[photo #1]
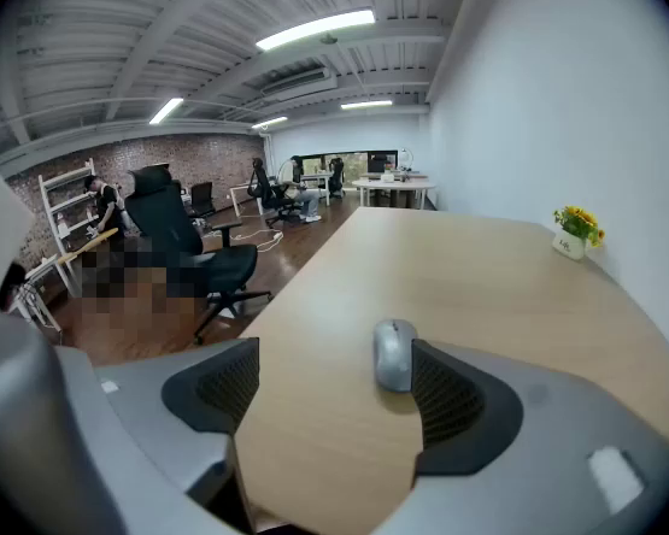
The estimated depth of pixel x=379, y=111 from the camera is 423 cm.
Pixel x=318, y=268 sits 45 cm from the camera.
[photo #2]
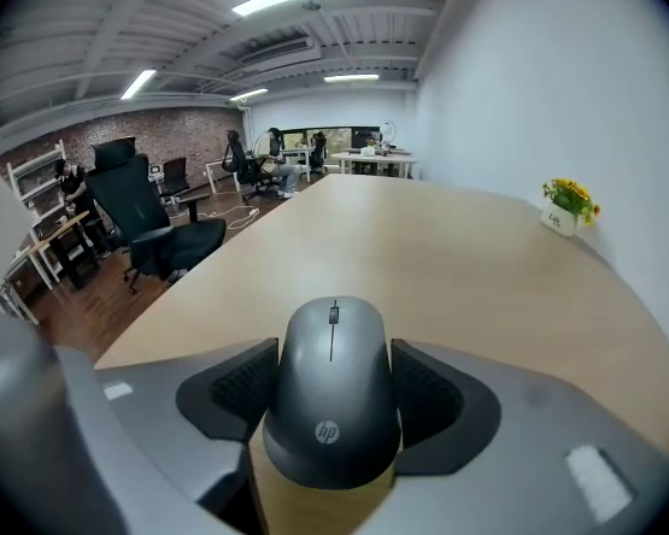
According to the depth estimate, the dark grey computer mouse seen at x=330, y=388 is 8 cm from the camera.
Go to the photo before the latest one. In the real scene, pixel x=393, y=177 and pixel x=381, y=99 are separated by 463 cm, point to point.
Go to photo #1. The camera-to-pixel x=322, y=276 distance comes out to 42 cm.
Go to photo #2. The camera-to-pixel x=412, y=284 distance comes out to 23 cm.
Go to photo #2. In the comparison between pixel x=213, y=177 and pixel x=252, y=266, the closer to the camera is pixel x=252, y=266.
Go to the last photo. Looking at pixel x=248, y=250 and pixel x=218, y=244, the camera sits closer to pixel x=248, y=250.
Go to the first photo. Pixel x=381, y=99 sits 417 cm from the camera.
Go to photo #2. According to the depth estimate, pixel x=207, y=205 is 306 cm from the camera.
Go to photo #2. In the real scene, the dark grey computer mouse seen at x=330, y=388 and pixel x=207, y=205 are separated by 409 cm, point to point.
